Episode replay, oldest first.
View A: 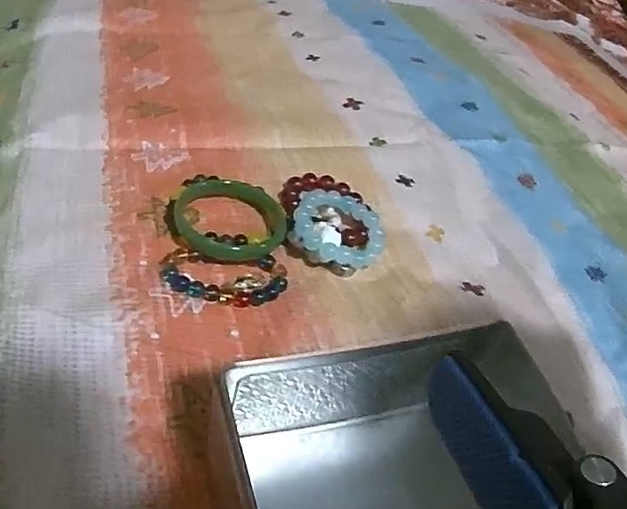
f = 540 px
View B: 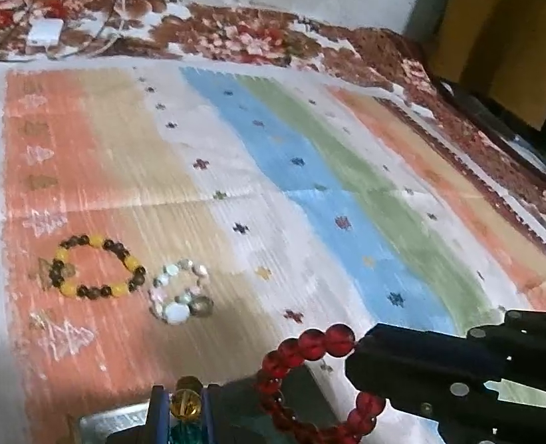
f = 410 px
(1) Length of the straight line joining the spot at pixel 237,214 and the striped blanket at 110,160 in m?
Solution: It's about 0.168 m.
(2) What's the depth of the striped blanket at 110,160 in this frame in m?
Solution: That's 0.460 m.
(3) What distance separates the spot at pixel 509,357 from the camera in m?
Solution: Looks like 0.140 m.
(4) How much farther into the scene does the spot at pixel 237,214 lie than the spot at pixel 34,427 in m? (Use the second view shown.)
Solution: Approximately 0.242 m.
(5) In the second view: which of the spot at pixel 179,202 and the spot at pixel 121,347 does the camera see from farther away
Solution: The more distant is the spot at pixel 179,202.
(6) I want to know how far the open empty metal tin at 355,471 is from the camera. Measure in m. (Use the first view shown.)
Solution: It's about 0.247 m away.
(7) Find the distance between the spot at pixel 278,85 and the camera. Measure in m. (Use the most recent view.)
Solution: Somewhere near 0.833 m.
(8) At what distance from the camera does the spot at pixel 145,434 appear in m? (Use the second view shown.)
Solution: Its depth is about 0.083 m.
